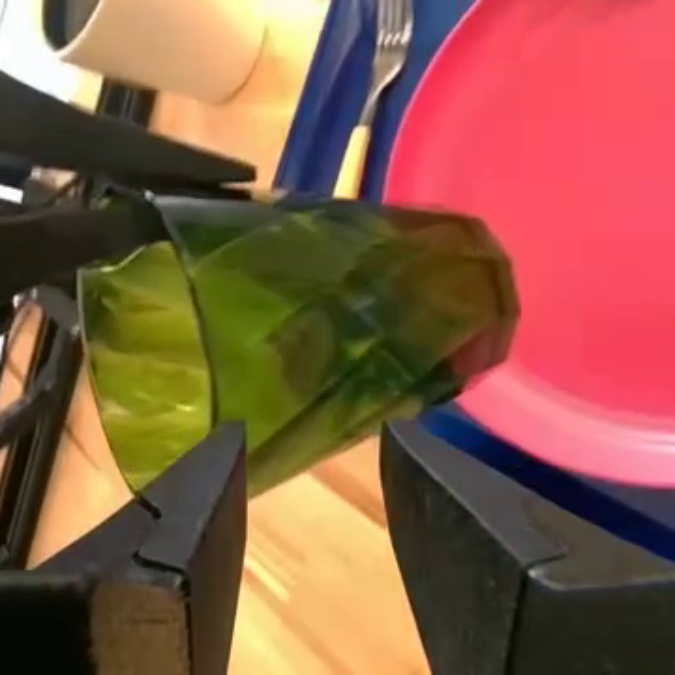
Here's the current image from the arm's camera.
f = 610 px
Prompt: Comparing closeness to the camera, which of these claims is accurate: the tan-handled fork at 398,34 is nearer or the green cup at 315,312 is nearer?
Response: the green cup is nearer

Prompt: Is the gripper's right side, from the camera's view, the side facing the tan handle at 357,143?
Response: yes

